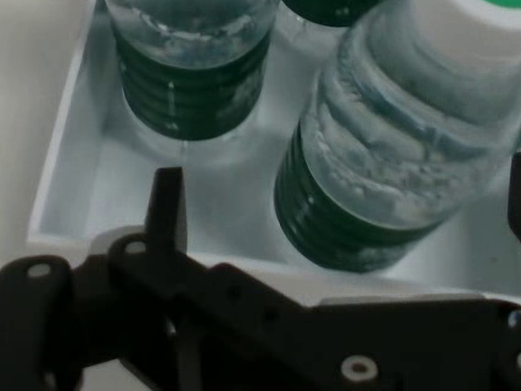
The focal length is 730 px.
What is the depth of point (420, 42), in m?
0.171
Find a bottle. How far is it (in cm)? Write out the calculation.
Pixel: (413, 117)
Opposite edges: (335, 55), (518, 133)
Span in the image = sqrt((518 - 335)^2 + (133 - 55)^2) = 199 px
Physical span ≈ 5.2 cm
Distance = focal length * physical span / span in the image = 730 * 5.2 / 199 = 19.1 cm
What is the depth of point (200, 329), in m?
0.117
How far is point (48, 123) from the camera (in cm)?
34.2
